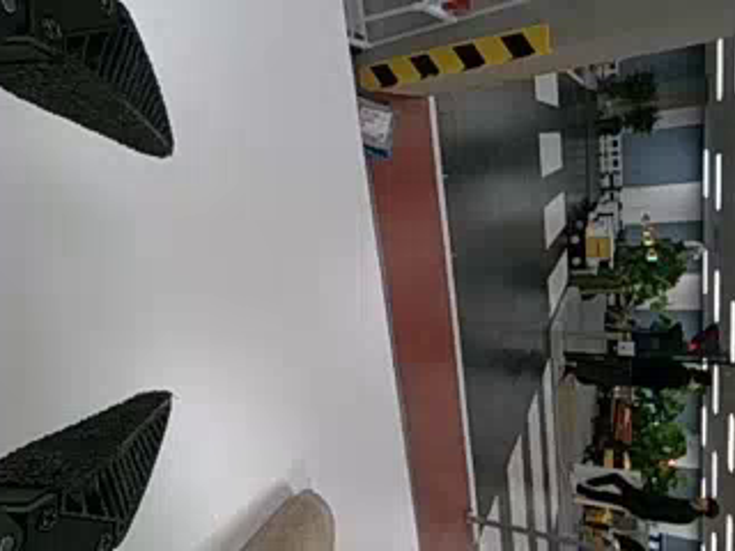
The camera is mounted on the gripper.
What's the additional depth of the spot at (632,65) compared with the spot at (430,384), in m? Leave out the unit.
8.10
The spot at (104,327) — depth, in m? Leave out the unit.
0.29
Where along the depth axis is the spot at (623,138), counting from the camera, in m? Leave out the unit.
11.21
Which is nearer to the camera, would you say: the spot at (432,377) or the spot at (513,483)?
spot at (432,377)
